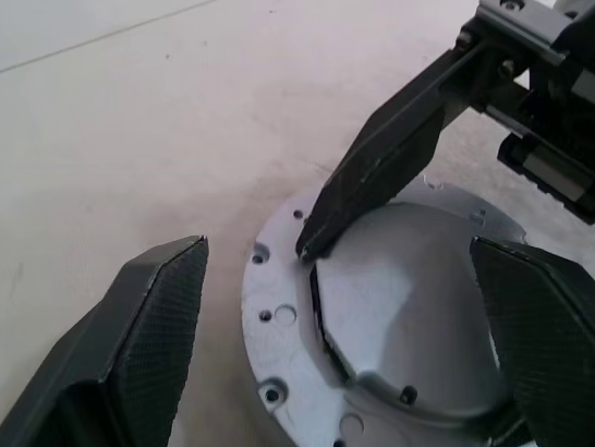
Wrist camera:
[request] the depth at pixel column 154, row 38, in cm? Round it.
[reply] 22 centimeters
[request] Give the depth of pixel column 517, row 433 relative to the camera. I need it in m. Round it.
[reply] 0.08 meters
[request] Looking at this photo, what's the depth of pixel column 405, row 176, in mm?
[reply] 122 millimeters
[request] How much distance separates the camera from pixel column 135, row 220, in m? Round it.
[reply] 0.14 meters
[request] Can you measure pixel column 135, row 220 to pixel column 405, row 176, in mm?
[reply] 88 millimeters
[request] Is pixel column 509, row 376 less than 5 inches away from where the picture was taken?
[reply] yes
